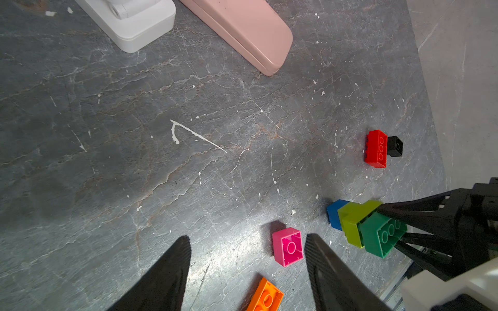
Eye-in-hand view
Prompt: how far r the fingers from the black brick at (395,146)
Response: The fingertips are 40.7 centimeters from the black brick at (395,146).

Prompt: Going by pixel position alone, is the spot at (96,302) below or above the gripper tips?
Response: The spot at (96,302) appears below the gripper tips in the shot.

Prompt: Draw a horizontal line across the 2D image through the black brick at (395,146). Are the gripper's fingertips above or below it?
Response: The gripper's fingertips appear below the black brick at (395,146) in the 2D image.

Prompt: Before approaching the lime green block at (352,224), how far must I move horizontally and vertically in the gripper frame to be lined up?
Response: To center the lime green block at (352,224) on the tool axis, the gripper moves 13.0 centimeters to the right and 8.8 centimeters down.

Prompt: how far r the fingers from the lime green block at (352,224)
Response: The fingertips are 18.1 centimeters from the lime green block at (352,224).

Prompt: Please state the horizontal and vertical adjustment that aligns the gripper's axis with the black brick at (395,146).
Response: The sideways and vertical offset from the gripper's axis to the black brick at (395,146) is 30.4 centimeters to the right and 7.0 centimeters down.

